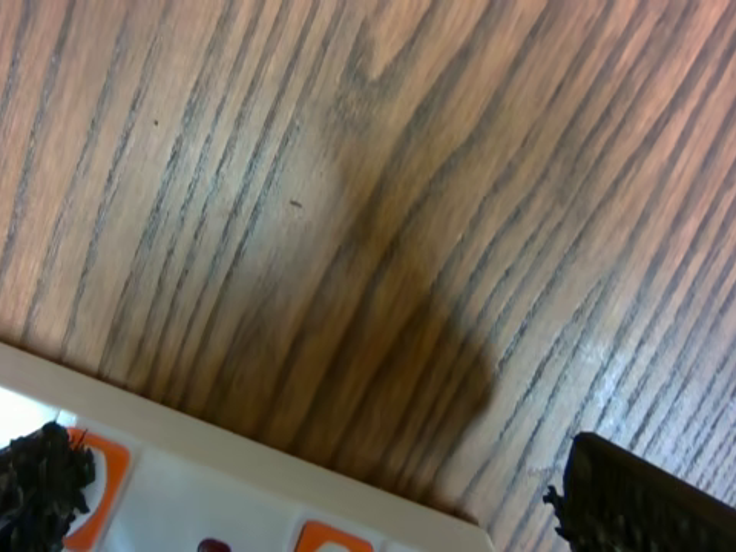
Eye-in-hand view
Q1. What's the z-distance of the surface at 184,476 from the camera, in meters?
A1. approx. 0.099 m

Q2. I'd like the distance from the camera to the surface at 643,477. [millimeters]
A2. approx. 77 mm

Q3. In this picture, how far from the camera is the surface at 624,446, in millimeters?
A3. approx. 122 mm

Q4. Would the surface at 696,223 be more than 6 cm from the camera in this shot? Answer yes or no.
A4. yes

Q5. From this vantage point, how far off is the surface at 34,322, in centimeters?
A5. approx. 11.3 cm

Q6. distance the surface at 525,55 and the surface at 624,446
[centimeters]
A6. approx. 9.3 cm

